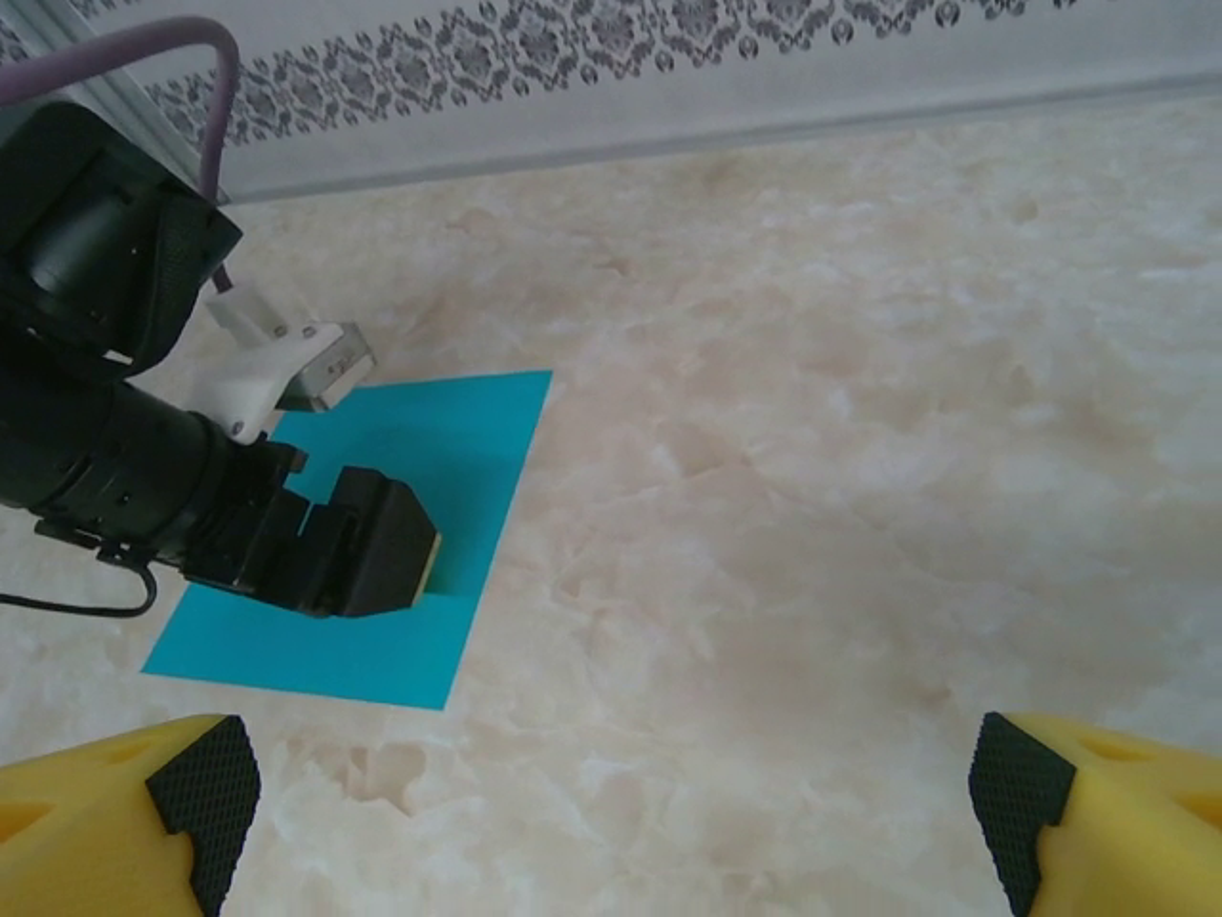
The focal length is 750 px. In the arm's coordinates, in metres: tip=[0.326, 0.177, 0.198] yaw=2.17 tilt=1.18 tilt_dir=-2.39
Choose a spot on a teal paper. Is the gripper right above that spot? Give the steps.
Teal paper: at (451, 438)
Going straight down, the gripper lands: below the picture
Error right in the picture ≈ -0.161 m
Error up in the picture ≈ 0.253 m
Picture right, in the arm's axes = (cos(yaw), sin(yaw)) = (cos(2.17), sin(2.17)) = (-0.564, 0.826)
Picture up, in the arm's axes = (-sin(yaw), cos(yaw)) = (-0.826, -0.564)
Move = error right × picture right + error up × picture up = -0.161 × (-0.564, 0.826) + 0.253 × (-0.826, -0.564) = (-0.118, -0.276) m
New position = tip + move = (0.326, 0.177) + (-0.118, -0.276) = (0.208, -0.099) m
Length of the move = √((-0.118)² + (-0.276)²) = 0.300 m
Lined up (within 0.02 m)? 0.300 ≥ 0.02, so no
